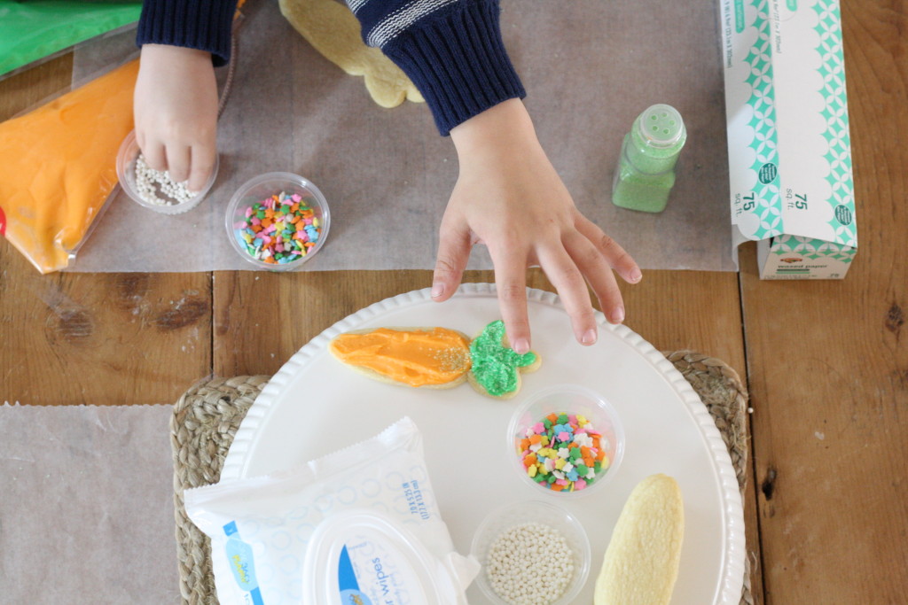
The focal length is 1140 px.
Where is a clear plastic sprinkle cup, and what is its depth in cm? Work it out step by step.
Location: (569, 408)
Edge pixels: (509, 422), (622, 456)
Size in the image = √((622 - 509)² + (456 - 422)²) = 118 px
True size ≈ 6.1 cm
Distance from the camera = focal length · true size / size in the image = 1140 · 6.1 / 118 = 58.9 cm
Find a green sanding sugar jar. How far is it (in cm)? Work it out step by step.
Location: (649, 159)
Edge pixels: (633, 210), (668, 105)
Size in the image = √((668 - 633)² + (210 - 105)²) = 111 px
True size ≈ 6.3 cm
Distance from the camera = focal length · true size / size in the image = 1140 · 6.3 / 111 = 64.7 cm
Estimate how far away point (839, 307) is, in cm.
68.3
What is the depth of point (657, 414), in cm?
59.7
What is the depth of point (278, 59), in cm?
72.5
